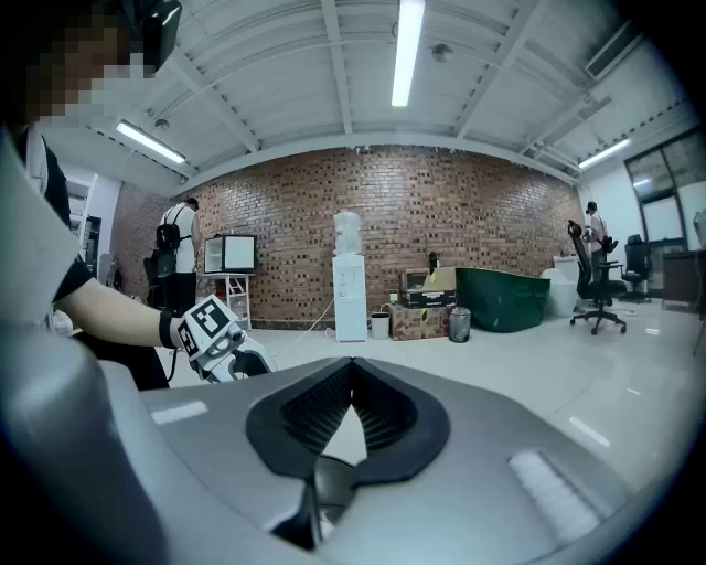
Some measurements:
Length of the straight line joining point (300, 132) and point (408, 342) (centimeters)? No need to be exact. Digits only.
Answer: 298
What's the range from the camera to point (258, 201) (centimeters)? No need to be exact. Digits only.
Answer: 204
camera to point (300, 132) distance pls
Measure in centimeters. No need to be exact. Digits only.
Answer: 186
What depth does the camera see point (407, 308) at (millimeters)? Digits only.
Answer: 1583
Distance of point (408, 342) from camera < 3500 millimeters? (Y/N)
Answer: Y
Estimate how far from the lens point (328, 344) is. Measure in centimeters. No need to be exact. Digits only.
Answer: 153
